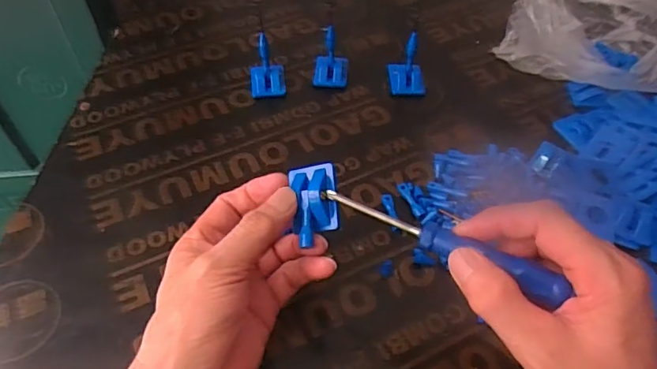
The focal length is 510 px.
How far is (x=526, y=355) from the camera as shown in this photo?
252 mm

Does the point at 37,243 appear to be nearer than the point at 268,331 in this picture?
No

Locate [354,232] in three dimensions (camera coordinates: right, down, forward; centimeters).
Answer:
(2.2, 4.1, 42.6)

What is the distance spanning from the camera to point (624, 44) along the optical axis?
58.5 centimetres

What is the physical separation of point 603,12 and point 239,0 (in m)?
0.435

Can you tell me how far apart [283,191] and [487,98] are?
29.8 centimetres

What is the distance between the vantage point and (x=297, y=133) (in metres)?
0.492

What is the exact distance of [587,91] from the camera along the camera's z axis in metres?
0.535

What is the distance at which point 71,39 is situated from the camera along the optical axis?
70.1 cm

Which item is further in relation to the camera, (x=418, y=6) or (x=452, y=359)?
(x=418, y=6)

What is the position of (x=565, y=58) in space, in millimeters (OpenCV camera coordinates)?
(236, -126, 506)

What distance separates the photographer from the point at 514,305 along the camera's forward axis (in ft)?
0.839

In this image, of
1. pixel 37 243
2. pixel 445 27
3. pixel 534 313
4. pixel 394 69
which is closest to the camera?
pixel 534 313

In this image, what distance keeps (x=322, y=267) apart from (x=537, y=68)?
0.378 m

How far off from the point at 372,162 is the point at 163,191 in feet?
0.620

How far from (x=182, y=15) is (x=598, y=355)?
54.5cm

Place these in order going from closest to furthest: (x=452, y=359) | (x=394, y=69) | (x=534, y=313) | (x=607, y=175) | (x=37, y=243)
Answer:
(x=534, y=313), (x=452, y=359), (x=37, y=243), (x=607, y=175), (x=394, y=69)

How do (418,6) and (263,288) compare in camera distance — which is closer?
(263,288)

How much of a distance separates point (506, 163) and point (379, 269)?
16.9 centimetres

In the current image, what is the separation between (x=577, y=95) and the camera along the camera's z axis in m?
0.537

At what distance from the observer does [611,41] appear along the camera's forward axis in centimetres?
59.2

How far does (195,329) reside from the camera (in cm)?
26.8

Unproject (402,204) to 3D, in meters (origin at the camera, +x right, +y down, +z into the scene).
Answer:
(0.064, 0.018, 0.442)
